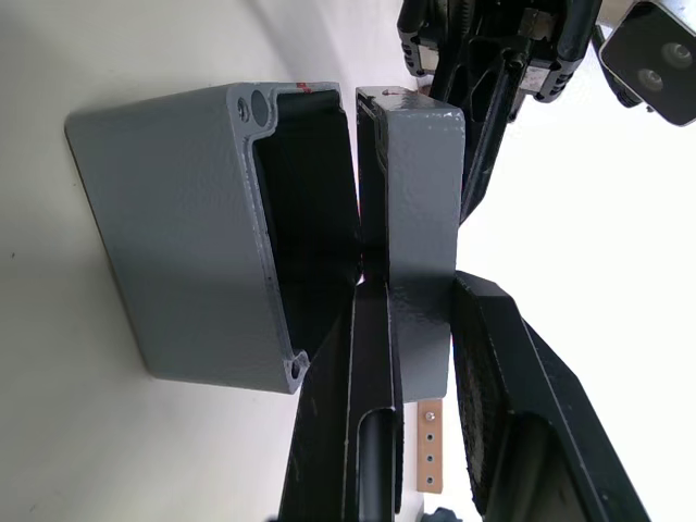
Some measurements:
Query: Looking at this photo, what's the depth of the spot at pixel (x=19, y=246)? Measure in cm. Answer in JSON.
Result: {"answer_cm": 7.9}
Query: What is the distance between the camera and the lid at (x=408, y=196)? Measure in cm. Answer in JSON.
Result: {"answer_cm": 8.4}
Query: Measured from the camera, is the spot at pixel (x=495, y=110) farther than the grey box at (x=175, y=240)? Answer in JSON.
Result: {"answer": true}
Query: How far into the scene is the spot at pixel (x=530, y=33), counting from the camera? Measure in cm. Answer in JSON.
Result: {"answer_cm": 13.0}
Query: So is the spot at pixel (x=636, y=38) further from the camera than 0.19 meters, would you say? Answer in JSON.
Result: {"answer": false}
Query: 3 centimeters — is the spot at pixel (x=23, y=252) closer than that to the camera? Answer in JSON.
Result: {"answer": false}
